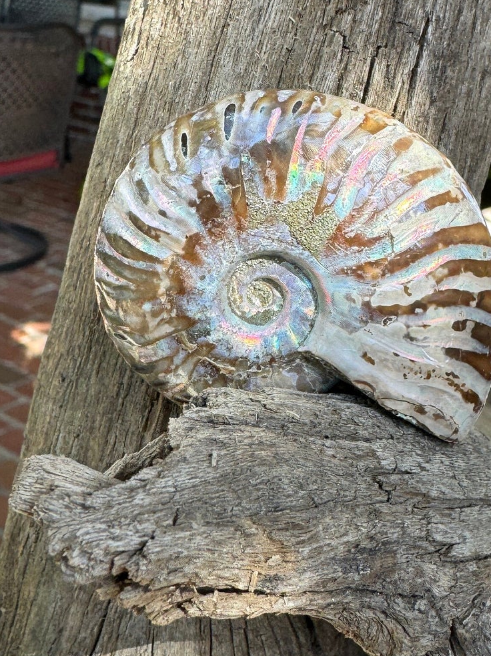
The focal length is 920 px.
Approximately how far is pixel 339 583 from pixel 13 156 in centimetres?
424

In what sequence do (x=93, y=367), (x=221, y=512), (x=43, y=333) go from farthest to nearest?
(x=43, y=333)
(x=93, y=367)
(x=221, y=512)

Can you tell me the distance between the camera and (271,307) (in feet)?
2.71

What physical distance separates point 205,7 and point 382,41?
174 mm

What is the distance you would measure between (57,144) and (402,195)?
4.25 m

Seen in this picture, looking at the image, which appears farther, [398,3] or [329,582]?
[398,3]

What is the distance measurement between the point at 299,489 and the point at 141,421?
27cm

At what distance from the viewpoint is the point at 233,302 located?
828 millimetres

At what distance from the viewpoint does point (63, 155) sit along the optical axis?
18.8ft

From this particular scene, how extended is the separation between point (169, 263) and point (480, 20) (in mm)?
377

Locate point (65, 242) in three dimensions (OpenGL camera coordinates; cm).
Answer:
(-98, 46, -509)

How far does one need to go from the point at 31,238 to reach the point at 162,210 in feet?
14.2

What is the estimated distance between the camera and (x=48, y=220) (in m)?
5.47

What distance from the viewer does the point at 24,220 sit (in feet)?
17.9

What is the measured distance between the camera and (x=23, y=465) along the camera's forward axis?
821 mm

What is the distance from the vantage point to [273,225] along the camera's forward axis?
821mm

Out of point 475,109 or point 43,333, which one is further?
point 43,333

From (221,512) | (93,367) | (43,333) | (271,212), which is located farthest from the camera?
(43,333)

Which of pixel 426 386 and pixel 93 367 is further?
pixel 93 367

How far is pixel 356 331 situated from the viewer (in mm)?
820

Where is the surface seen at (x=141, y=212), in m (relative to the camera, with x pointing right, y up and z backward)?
(-0.09, 0.10, -0.84)

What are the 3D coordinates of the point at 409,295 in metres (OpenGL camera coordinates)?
(0.15, 0.03, -0.80)

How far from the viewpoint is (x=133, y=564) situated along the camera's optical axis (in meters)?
0.66
